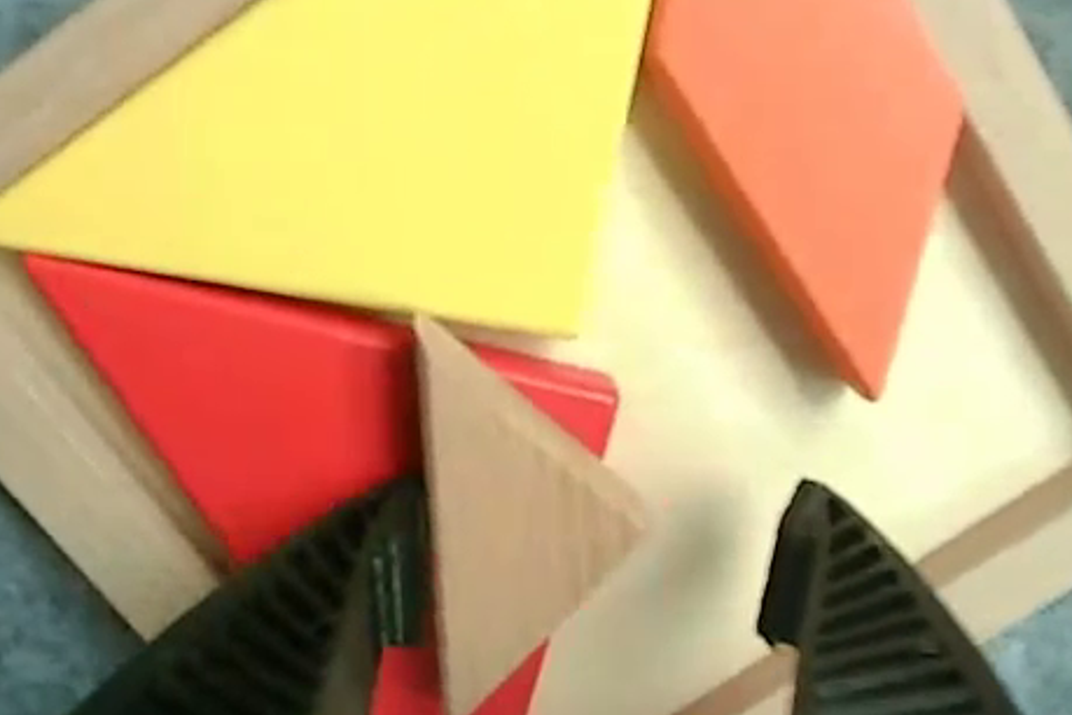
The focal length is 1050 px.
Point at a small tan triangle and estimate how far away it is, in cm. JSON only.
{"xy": [512, 522], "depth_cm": 11.7}
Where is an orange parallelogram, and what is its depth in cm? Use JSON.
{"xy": [795, 80], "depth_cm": 11.4}
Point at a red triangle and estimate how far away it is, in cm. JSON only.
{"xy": [255, 419], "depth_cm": 11.9}
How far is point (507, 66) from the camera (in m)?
0.111
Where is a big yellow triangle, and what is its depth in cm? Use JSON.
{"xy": [409, 125], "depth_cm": 11.2}
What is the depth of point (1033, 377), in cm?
13.1
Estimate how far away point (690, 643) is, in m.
0.137
